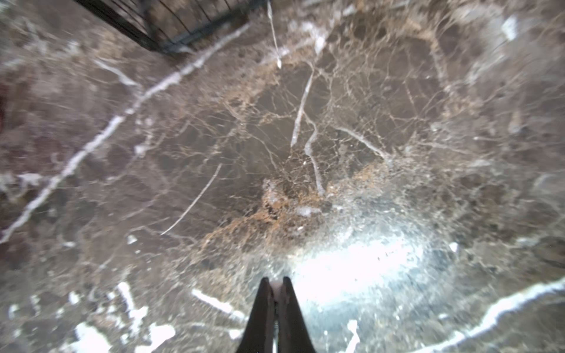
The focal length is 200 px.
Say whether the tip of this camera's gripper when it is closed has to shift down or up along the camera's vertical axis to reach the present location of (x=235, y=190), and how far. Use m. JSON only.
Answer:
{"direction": "up", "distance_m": 0.041}

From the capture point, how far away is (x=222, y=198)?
0.448 ft

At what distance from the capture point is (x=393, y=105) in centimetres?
12.0

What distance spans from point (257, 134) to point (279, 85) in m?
0.032

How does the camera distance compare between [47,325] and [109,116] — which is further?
[47,325]

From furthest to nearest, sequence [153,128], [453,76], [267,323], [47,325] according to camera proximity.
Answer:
1. [47,325]
2. [153,128]
3. [453,76]
4. [267,323]

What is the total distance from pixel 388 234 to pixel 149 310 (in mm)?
180

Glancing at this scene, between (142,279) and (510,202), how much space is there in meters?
0.247

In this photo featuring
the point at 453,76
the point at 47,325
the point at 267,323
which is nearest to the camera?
the point at 267,323

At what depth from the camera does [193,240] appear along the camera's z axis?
14.1 centimetres

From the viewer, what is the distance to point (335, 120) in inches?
4.89

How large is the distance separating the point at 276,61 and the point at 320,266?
12.9 cm

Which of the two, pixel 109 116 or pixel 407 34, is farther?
pixel 109 116

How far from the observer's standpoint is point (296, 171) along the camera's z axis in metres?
0.129

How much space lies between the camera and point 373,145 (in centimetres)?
12.3

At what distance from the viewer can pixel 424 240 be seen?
4.86 inches

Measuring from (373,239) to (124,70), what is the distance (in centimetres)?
20.0

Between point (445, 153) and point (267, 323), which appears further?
point (445, 153)

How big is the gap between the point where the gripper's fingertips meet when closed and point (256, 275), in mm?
47

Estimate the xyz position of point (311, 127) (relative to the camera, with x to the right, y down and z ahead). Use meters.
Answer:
(0.022, -0.029, 0.126)

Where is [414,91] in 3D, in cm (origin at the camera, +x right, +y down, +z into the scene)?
(8.3, -4.7, 11.8)

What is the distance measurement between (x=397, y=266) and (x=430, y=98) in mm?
99

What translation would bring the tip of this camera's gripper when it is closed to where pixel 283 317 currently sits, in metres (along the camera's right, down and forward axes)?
(0.002, -0.004, -0.026)

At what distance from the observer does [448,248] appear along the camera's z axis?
0.122 meters

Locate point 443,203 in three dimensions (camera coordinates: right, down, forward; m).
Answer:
(0.103, 0.016, 0.121)

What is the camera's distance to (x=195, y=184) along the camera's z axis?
13.8 centimetres

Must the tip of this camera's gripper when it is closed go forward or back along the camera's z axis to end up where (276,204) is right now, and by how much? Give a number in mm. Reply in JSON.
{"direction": "forward", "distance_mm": 37}
